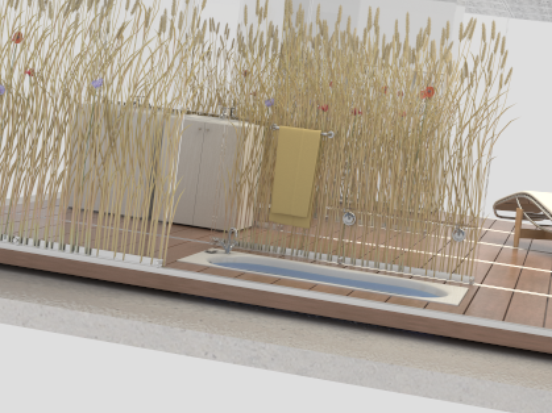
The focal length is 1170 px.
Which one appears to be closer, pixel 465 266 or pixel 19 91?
pixel 19 91

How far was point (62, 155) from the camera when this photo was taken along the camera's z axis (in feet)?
22.6

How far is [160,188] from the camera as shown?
6.75 m

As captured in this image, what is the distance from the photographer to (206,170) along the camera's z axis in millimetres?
8708

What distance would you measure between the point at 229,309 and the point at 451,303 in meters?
1.26

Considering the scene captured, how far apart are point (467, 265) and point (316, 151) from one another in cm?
123

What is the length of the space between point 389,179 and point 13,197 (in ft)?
7.82

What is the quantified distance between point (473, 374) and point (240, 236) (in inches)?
101

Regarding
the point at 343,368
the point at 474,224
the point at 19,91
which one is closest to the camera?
the point at 343,368

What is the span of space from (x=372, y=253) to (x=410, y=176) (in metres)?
0.57

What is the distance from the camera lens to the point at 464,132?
7.53 m

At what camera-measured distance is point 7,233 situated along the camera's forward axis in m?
7.00

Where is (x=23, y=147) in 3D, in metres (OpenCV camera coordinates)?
(-1.48, -0.35, 6.94)

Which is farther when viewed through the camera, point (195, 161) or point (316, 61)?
point (195, 161)

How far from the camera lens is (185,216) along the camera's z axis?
345 inches

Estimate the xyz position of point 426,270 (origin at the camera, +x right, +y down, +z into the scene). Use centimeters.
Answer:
(98, 42, 766)

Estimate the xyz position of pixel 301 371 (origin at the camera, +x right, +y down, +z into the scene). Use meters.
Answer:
(0.13, 0.82, 5.91)

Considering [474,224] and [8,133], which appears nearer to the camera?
[8,133]

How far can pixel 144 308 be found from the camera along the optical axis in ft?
21.1

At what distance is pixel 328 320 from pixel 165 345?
1072 millimetres

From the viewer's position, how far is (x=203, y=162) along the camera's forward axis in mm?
8704

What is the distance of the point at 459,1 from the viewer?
7.48 metres

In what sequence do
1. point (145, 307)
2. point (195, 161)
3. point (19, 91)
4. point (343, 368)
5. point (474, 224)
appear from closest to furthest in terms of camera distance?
point (343, 368) < point (145, 307) < point (19, 91) < point (474, 224) < point (195, 161)
